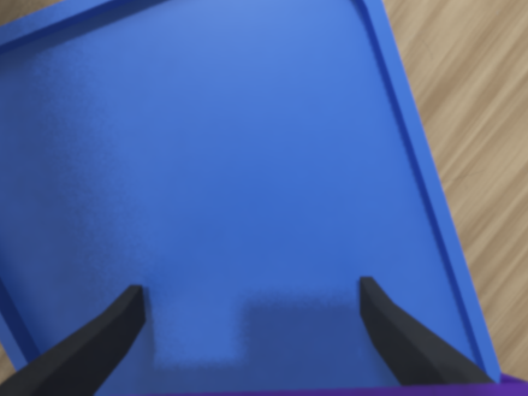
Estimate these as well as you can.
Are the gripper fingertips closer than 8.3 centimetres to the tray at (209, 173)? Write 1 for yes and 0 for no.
1
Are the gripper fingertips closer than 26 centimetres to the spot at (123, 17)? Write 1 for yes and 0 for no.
1
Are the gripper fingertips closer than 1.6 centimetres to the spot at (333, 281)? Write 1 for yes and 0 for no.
0
